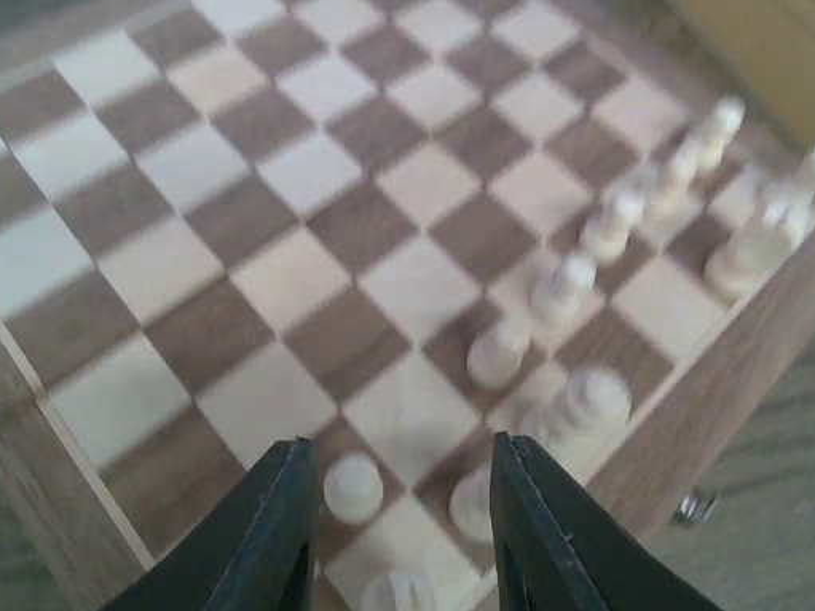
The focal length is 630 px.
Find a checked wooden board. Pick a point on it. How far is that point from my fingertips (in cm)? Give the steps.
Where the fingertips would meet: at (405, 475), depth ~ 9.5 cm
Checked wooden board: at (238, 219), depth ~ 21.3 cm
Forward = object depth - fingertip depth = 21.3 - 9.5 = 11.8 cm
Right of the fingertips ~ -5.6 cm
Down from the fingertips ~ -4.4 cm
Straight-line distance = sqrt(forward**2 + right**2 + down**2) = sqrt(11.8**2 + (-5.6)**2 + (-4.4)**2) = 13.8 cm
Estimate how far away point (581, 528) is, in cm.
6.4
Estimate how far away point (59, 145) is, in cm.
22.2
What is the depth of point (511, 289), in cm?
20.9
